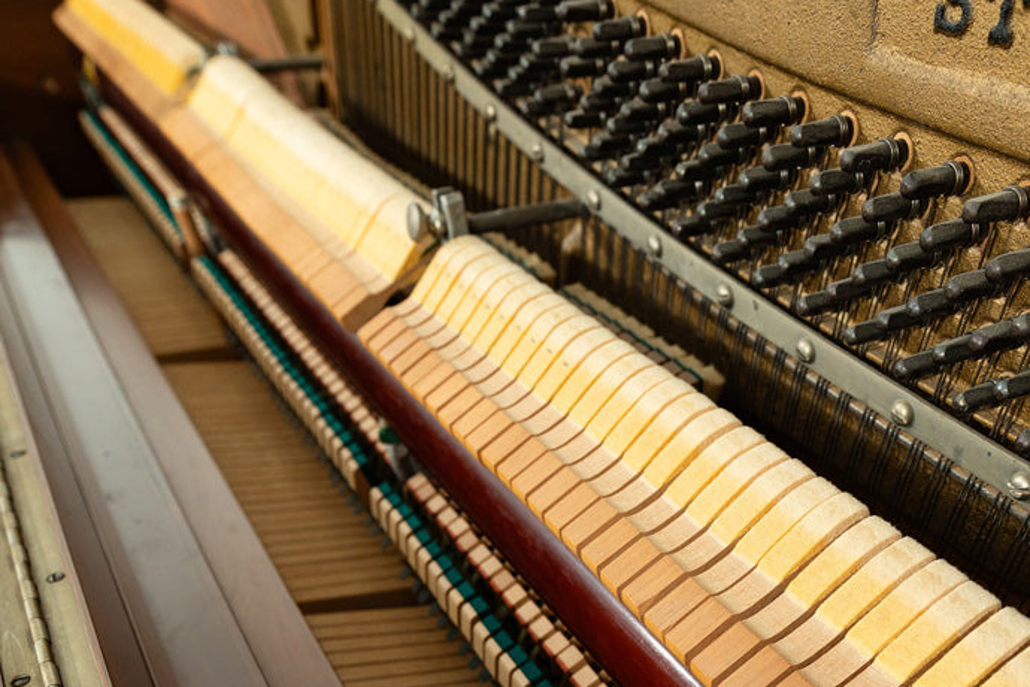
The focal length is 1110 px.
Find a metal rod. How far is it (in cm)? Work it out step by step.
Position in the image: (526, 215)
Edges: (467, 224), (585, 208)
Size in the image = √((585 − 467)² + (224 − 208)²) = 119 px
True size ≈ 7.0 cm
Distance = focal length × true size ÷ size in the image = 1110 × 7.0 ÷ 119 = 65.3 cm
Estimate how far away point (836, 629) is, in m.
0.43
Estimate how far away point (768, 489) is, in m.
0.47
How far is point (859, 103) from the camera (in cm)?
48.1
